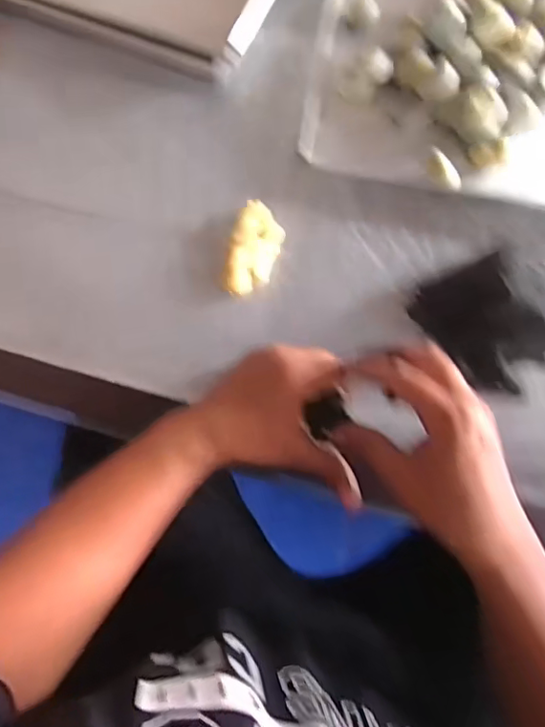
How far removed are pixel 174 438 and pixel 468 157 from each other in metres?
0.415

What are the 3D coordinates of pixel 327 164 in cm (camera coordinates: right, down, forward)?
(5.6, -21.5, 54.3)

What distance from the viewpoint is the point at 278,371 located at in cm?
42.1

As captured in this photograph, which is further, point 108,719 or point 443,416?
point 443,416

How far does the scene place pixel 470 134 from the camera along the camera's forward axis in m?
0.542

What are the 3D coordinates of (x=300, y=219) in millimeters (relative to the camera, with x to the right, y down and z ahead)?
(27, -155, 538)

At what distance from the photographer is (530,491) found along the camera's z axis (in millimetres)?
508

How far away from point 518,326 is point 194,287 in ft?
0.954

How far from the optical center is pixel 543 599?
389 millimetres

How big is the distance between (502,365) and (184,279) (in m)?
0.300

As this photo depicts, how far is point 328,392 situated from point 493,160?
0.308m

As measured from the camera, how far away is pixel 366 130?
55.1 centimetres

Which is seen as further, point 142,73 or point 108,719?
point 142,73

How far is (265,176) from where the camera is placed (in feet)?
1.761

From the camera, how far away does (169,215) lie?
0.516 m

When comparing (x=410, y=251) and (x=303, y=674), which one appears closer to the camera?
(x=303, y=674)

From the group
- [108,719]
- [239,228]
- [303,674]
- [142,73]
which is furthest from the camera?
[142,73]

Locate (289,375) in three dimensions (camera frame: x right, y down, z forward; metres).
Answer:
(0.010, 0.003, 0.416)

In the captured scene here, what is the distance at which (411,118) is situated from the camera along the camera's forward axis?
1.802 feet

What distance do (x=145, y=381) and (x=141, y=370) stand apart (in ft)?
0.039

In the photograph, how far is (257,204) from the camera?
51.8 centimetres

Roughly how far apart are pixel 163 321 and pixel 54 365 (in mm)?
111

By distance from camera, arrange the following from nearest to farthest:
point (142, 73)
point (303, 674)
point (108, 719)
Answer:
1. point (108, 719)
2. point (303, 674)
3. point (142, 73)
